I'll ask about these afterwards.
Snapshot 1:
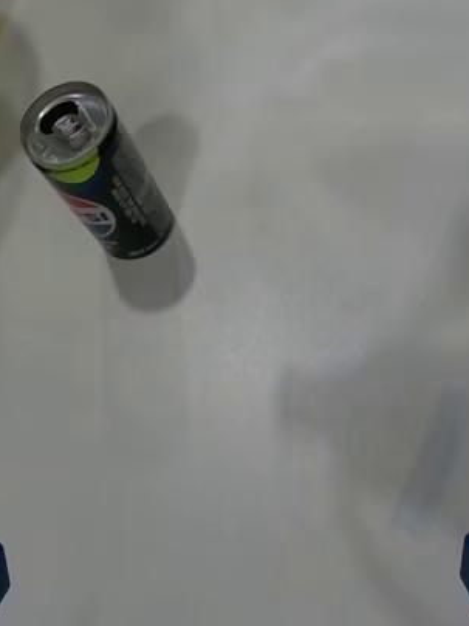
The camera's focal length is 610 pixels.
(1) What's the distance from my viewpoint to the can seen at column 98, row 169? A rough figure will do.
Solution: I'd say 33 cm.
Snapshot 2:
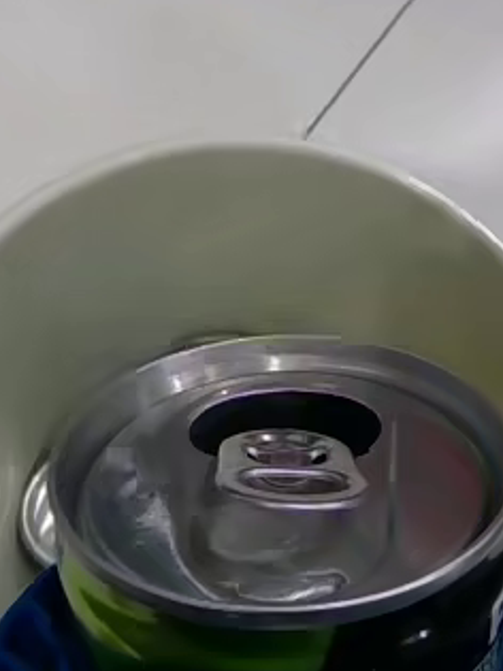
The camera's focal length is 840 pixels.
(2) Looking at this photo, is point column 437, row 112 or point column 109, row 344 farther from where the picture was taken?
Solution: Point column 437, row 112 is farther.
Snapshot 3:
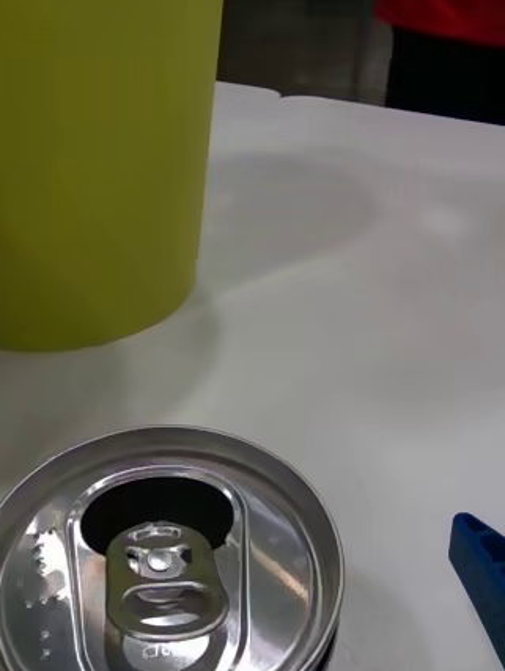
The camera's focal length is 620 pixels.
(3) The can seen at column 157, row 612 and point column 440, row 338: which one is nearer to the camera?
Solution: That would be the can seen at column 157, row 612.
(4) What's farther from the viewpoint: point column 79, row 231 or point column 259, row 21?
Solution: Point column 259, row 21 is the more distant one.
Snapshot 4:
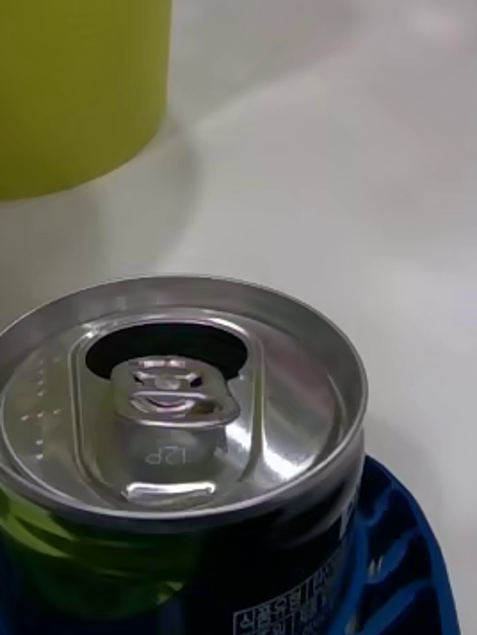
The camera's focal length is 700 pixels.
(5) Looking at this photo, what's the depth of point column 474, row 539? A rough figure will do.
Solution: Depth: 20 cm.
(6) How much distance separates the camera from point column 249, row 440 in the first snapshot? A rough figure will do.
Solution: The camera is 34 cm from point column 249, row 440 in the first snapshot.
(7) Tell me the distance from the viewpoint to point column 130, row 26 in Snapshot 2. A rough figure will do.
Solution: Its depth is about 57 cm.
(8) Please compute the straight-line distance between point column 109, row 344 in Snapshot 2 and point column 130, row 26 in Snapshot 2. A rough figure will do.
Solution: My estimate is 31 cm.
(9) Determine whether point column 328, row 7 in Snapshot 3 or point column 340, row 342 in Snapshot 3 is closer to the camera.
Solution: Point column 340, row 342 in Snapshot 3 is nearer.
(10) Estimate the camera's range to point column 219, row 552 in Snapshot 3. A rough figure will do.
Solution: It's roughly 9 cm from the lens.
